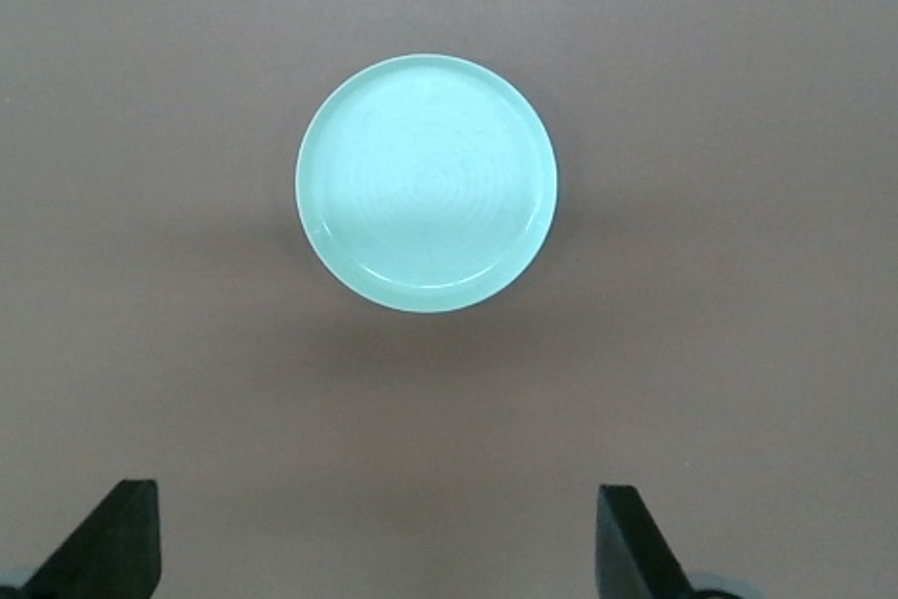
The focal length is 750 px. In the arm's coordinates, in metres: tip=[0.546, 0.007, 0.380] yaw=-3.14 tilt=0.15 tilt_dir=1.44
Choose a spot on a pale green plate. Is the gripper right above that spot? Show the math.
Pale green plate: at (428, 173)
Where the gripper would land: (424, 181)
Offset right in the picture ~ 0.003 m
Offset up in the picture ~ 0.006 m
Picture right, in the arm's axes = (cos(yaw), sin(yaw)) = (cos(-3.14), sin(-3.14)) = (-1.000, -0.002)
Picture up, in the arm's axes = (-sin(yaw), cos(yaw)) = (0.002, -1.000)
Move = offset right * picture right + offset up * picture up = 0.003 * (-1.000, -0.002) + 0.006 * (0.002, -1.000) = (-0.003, -0.006) m
Goal = tip + move = (0.546, 0.007) + (-0.003, -0.006) = (0.543, 0.001) m
Length of the move = sqrt((-0.003)**2 + (-0.006)**2) = 0.007 m
Lined up (within 0.02 m)? 0.007 < 0.02, so yes
